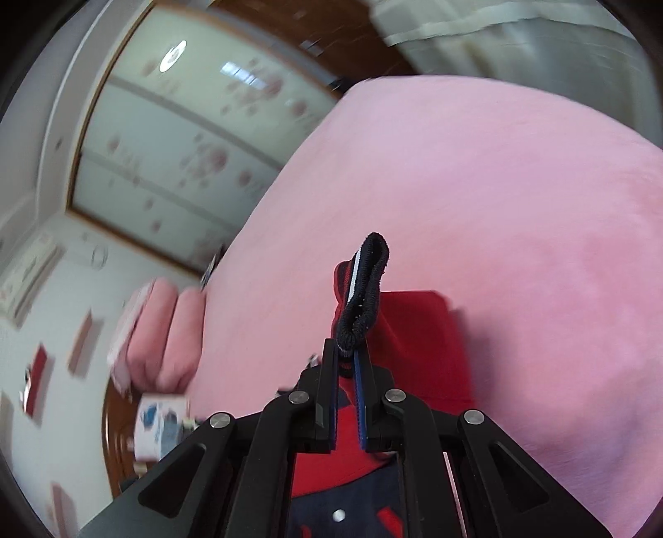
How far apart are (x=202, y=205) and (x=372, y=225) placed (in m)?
1.93

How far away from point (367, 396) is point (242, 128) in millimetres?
1954

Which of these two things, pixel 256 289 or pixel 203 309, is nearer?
pixel 256 289

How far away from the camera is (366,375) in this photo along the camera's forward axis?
0.09 metres

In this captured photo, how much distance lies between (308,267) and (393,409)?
0.42 m

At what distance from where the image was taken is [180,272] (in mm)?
2116

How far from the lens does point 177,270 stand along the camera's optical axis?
210.3cm

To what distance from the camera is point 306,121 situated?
1.59m

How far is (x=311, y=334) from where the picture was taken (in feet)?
1.28

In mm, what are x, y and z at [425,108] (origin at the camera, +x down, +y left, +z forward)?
(-344, -177, 392)

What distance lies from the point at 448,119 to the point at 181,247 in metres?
2.36

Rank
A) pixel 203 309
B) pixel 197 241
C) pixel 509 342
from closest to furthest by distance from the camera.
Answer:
pixel 509 342 → pixel 203 309 → pixel 197 241

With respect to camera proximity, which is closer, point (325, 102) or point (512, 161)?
point (512, 161)

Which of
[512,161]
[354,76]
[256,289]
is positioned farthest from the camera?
[354,76]

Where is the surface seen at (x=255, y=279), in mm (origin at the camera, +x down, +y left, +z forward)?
(-8, 233, 703)

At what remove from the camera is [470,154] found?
0.27 metres

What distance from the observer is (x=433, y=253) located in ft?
0.89

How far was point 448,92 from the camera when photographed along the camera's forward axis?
35.6cm

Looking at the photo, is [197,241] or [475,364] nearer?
[475,364]

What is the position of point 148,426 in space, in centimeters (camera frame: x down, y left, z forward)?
(66.6, 87.1, 78.5)

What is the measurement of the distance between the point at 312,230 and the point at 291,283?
0.12 meters

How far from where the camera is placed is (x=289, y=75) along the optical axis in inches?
51.87

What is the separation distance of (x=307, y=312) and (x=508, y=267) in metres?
0.31
